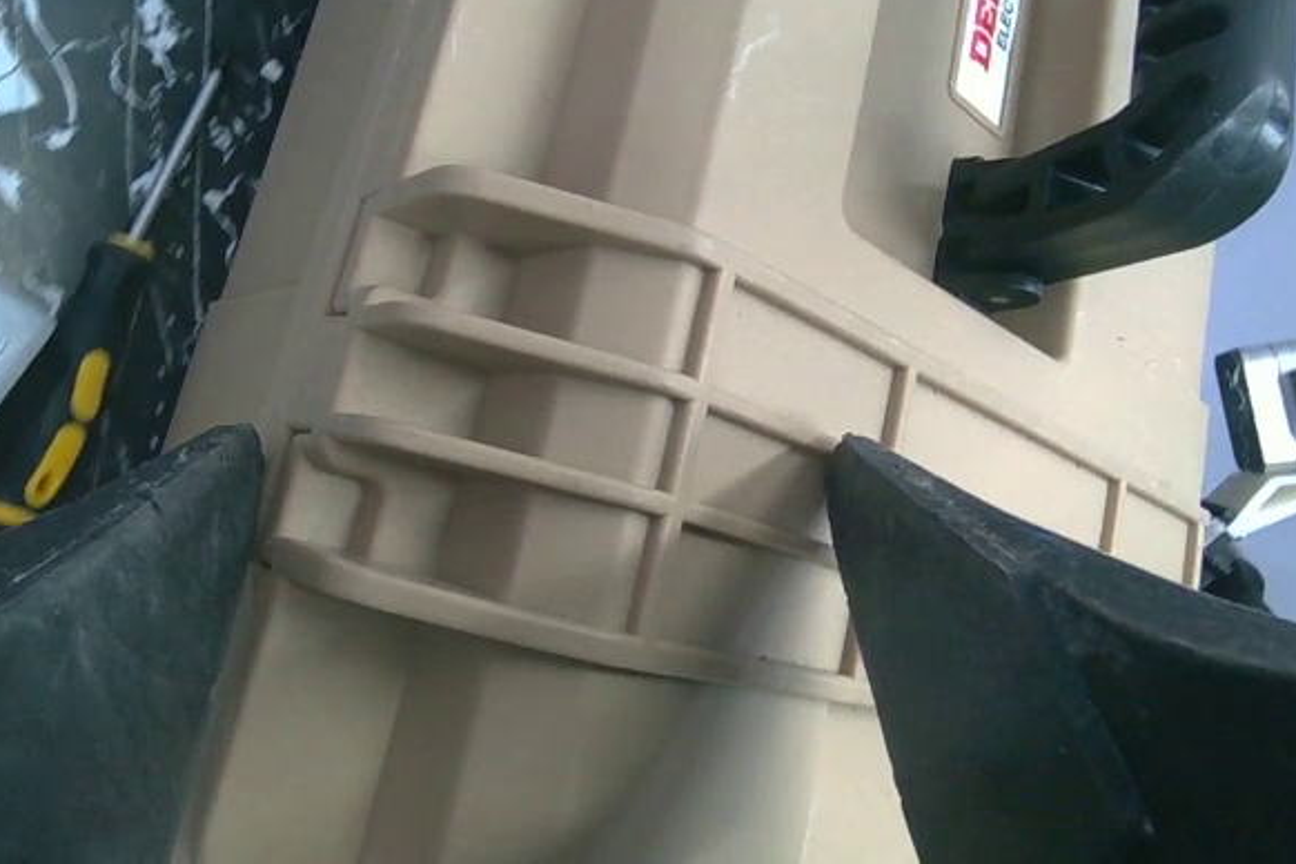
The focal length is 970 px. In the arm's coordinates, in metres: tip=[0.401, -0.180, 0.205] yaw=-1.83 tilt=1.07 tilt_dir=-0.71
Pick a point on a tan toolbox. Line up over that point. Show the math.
Tan toolbox: at (577, 306)
Where the gripper would land: (541, 453)
Gap right in the picture ≈ -0.002 m
Gap up in the picture ≈ 0.022 m
Picture right, in the arm's axes = (cos(yaw), sin(yaw)) = (cos(-1.83), sin(-1.83)) = (-0.256, -0.967)
Picture up, in the arm's axes = (-sin(yaw), cos(yaw)) = (0.967, -0.256)
Move = gap right × picture right + gap up × picture up = -0.002 × (-0.256, -0.967) + 0.022 × (0.967, -0.256) = (0.022, -0.004) m
Target = tip + move = (0.401, -0.180) + (0.022, -0.004) = (0.423, -0.184) m
Length of the move = √(0.022² + (-0.004)²) = 0.022 m
Lined up before moving (within 0.02 m)? 0.022 ≥ 0.02, so no
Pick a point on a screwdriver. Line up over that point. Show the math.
Screwdriver: at (34, 430)
Where the gripper would land: (541, 453)
Gap right in the picture ≈ -0.042 m
Gap up in the picture ≈ -0.003 m
Picture right, in the arm's axes = (cos(yaw), sin(yaw)) = (cos(-1.83), sin(-1.83)) = (-0.256, -0.967)
Picture up, in the arm's axes = (-sin(yaw), cos(yaw)) = (0.967, -0.256)
Move = gap right × picture right + gap up × picture up = -0.042 × (-0.256, -0.967) + (-0.003) × (0.967, -0.256) = (0.008, 0.041) m
Target = tip + move = (0.401, -0.180) + (0.008, 0.041) = (0.409, -0.139) m
Length of the move = √(0.008² + 0.041²) = 0.042 m
Lined up before moving (within 0.02 m)? 0.042 ≥ 0.02, so no
